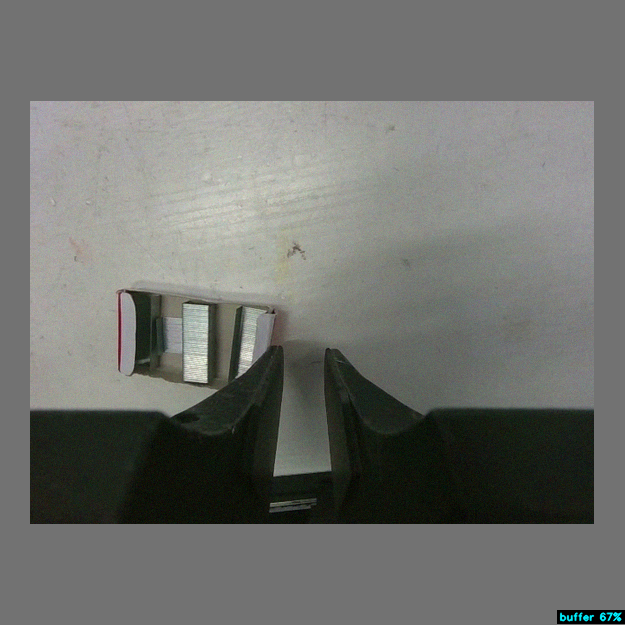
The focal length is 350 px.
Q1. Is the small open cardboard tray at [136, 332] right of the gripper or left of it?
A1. left

